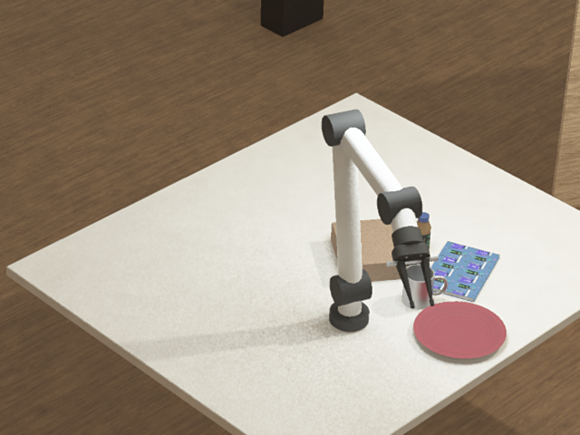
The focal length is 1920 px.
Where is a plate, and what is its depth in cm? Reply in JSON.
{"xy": [459, 329], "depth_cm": 470.4}
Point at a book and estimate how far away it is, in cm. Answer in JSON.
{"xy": [463, 270], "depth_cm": 489.4}
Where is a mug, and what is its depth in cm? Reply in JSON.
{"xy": [420, 287], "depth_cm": 473.3}
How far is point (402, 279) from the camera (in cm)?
430.6
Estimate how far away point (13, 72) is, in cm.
687.4
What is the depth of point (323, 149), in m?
5.37
